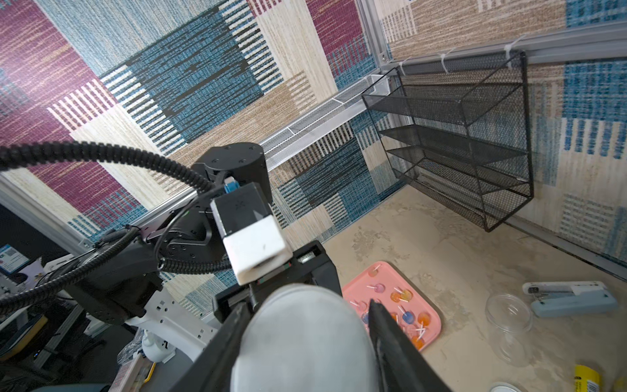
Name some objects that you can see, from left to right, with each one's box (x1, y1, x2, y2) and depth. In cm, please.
- lollipop: [398, 305, 415, 324]; 48.9 cm
- lollipop: [417, 312, 431, 326]; 47.2 cm
- clear plastic jar: [485, 294, 533, 367]; 32.7 cm

